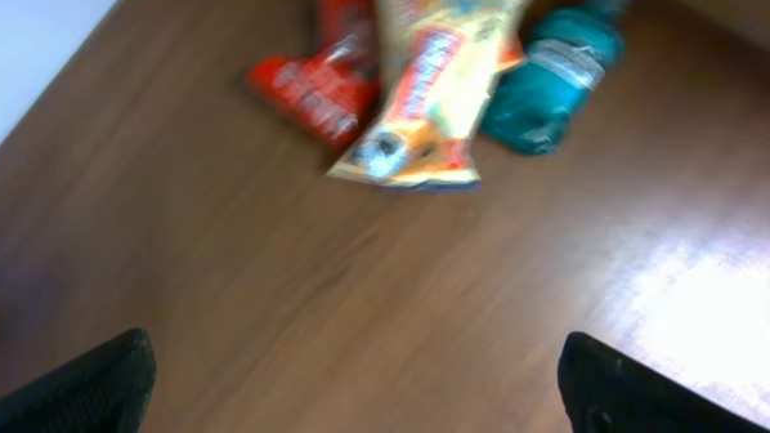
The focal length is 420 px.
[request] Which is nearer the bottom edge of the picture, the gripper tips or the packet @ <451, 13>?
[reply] the gripper tips
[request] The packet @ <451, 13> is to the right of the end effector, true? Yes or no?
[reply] yes
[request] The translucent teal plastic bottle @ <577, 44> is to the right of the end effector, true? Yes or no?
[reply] yes
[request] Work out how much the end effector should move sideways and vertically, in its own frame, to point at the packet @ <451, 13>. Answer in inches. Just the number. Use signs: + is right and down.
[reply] [3.3, -2.7]
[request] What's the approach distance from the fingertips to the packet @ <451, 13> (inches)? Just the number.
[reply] 13.3
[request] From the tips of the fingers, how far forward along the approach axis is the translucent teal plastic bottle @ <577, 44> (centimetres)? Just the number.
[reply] 34.0
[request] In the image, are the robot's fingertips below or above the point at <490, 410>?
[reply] above
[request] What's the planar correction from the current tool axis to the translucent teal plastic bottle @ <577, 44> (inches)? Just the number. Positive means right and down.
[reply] [8.1, -1.7]
